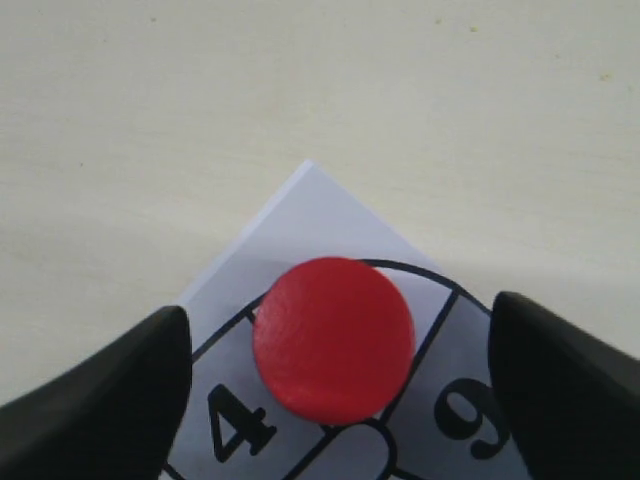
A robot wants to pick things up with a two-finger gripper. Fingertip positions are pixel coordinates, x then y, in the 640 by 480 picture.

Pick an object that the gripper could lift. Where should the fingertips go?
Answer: [[287, 241], [399, 433]]

